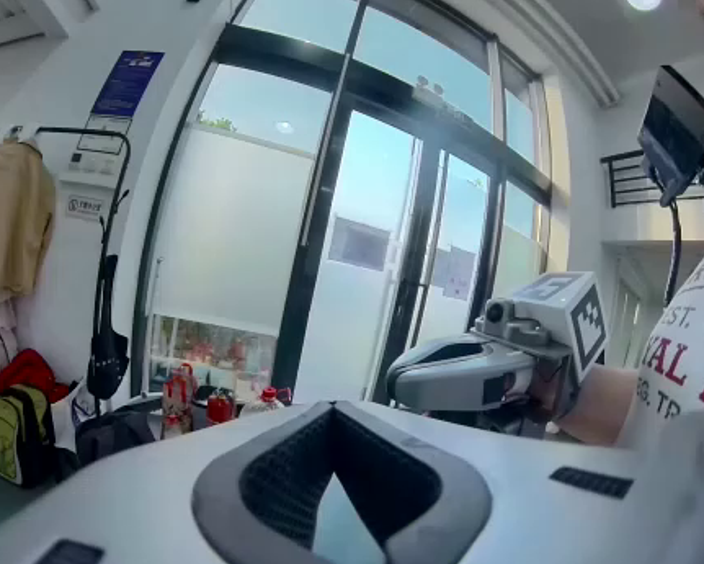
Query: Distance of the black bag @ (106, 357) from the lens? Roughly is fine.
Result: 0.7 meters
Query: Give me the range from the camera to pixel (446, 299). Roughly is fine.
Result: 2.0 meters
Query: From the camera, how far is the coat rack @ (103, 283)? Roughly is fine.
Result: 0.7 meters
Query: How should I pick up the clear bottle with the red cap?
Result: Grip it gently around the body and keep it upright.
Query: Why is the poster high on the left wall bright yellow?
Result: It's actually dark blue.
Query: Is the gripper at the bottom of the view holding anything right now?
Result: No, it doesn't appear to be holding anything.
